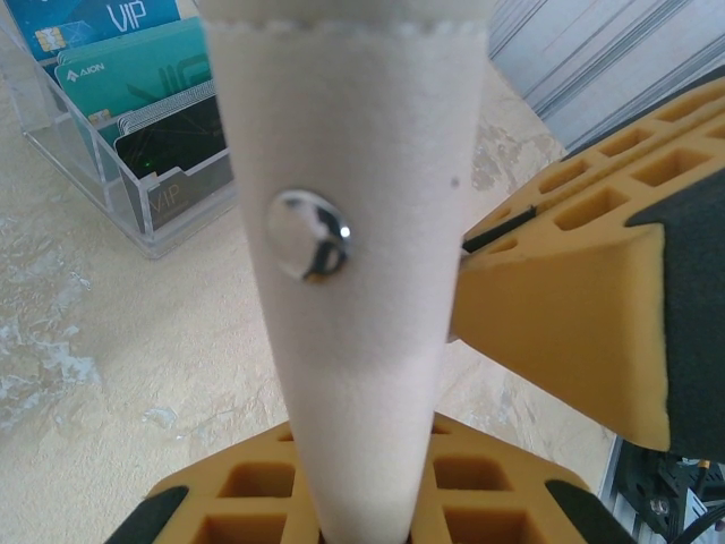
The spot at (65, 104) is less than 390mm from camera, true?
yes
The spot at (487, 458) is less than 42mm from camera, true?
no
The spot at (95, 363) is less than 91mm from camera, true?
no
